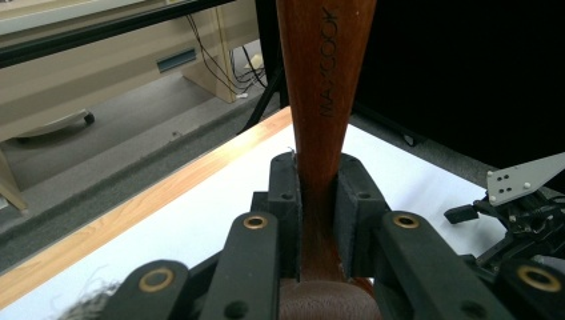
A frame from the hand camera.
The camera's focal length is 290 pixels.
(1) What distance is the point at (219, 134) from the camera at? (Unit: feet) A rough figure will do.
Solution: 5 feet.
(2) please estimate depth for the point at (108, 167)
(Unit: feet) A rough figure will do.
Solution: 5 feet.
(3) How far does the point at (131, 80) lie from the point of view of this shot? (Unit: feet) A rough figure will do.
Solution: 5 feet.
